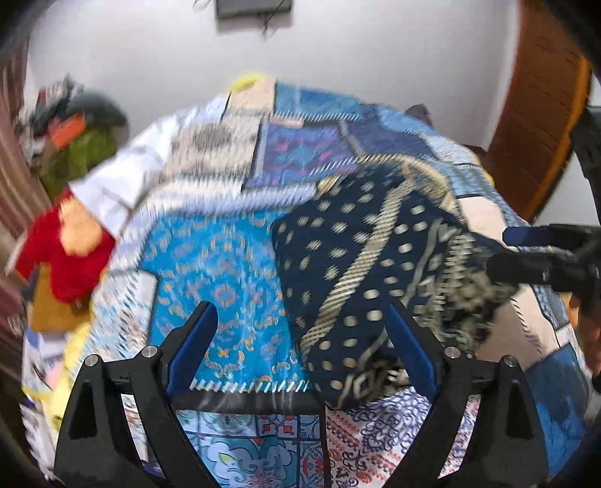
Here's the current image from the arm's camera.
i need the depth for the surface at column 205, row 65
In inches, please. Roughly is fine. Digits only.
38
closer one? the surface at column 389, row 411 / the surface at column 295, row 78
surface at column 389, row 411
distance camera the surface at column 147, row 108
In inches, please. Roughly is fine. Digits only.
41
I want to know how far the surface at column 483, row 162 is from the camera. In inches, please. Roughly is fine. Digits only.
62
Let me check the distance from the surface at column 147, row 108 to the surface at column 124, row 204. In inches, please. Roughly is fine. Digits only.
47
What's the distance from my viewpoint to the surface at column 352, row 302 (inches)? Roughly is fine. Digits only.
7
Checking: how far is the surface at column 124, row 204 from my camera right now (inches)? Roughly is fine. Digits only.
15
